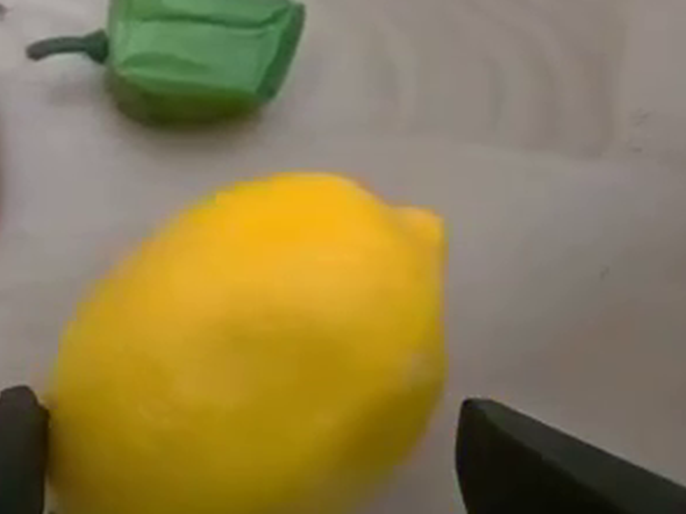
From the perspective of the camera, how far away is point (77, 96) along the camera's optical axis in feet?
0.443

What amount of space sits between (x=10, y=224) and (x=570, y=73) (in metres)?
0.113

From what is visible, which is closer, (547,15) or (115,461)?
(115,461)

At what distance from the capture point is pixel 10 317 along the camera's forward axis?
12.8cm

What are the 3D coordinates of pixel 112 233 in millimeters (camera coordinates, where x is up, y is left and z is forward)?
(4, 42, 134)

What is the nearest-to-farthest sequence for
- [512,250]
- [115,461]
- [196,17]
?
1. [115,461]
2. [196,17]
3. [512,250]

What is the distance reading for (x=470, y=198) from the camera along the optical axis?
6.08 inches

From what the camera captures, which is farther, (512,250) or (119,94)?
(512,250)

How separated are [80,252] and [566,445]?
8.6 centimetres

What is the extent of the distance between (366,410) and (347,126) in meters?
0.065

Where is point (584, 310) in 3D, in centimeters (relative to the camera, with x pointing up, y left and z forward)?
(-1.1, -4.6, 15.9)

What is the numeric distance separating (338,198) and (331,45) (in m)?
0.053

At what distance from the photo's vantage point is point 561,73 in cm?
16.2

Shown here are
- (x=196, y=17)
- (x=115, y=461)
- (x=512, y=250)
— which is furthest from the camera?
(x=512, y=250)

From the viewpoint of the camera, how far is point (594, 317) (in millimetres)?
159

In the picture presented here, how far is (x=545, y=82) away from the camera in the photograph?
0.161 m

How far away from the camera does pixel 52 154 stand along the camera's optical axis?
133 millimetres

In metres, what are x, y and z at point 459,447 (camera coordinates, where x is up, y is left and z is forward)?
(-0.027, -0.016, 0.111)

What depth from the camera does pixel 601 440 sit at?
6.19 inches

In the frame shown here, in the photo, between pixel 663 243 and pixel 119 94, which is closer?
pixel 119 94

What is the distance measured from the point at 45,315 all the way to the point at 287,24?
6.6cm

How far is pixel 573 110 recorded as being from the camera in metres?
0.162

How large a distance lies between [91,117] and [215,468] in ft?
0.240
